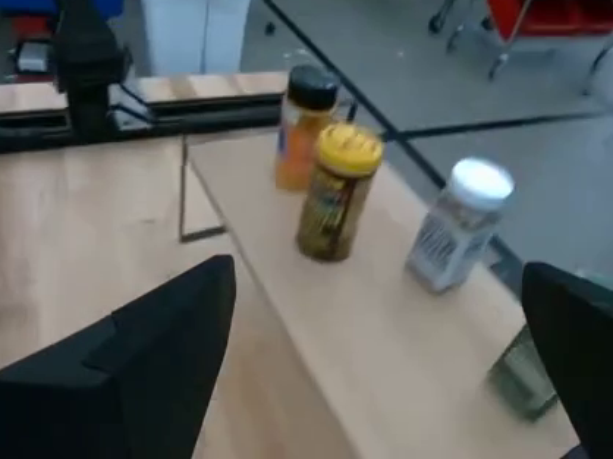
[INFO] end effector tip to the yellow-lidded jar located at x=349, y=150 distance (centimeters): 23.3
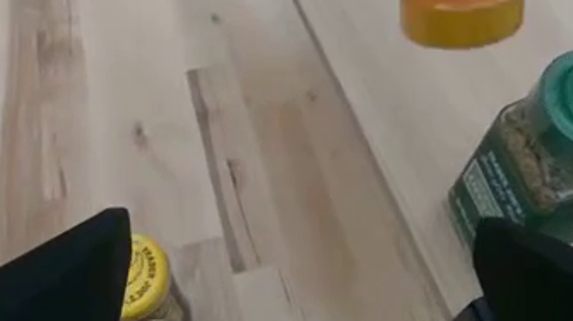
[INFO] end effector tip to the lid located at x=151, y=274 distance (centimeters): 21.0
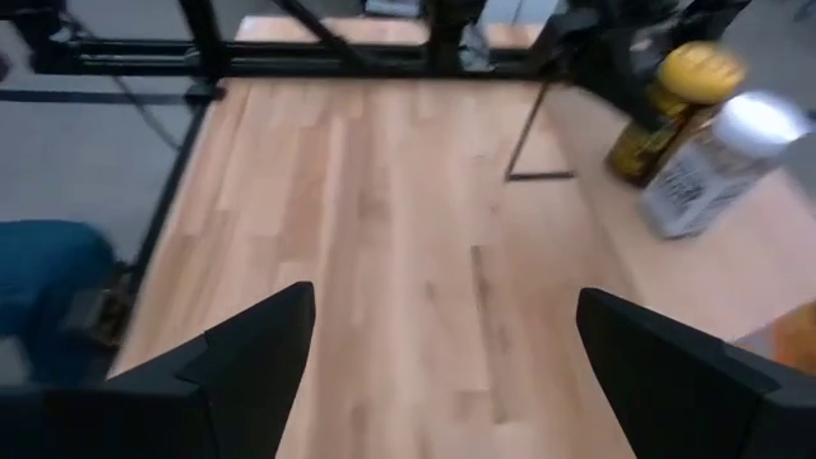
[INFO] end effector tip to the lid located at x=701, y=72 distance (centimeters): 31.1
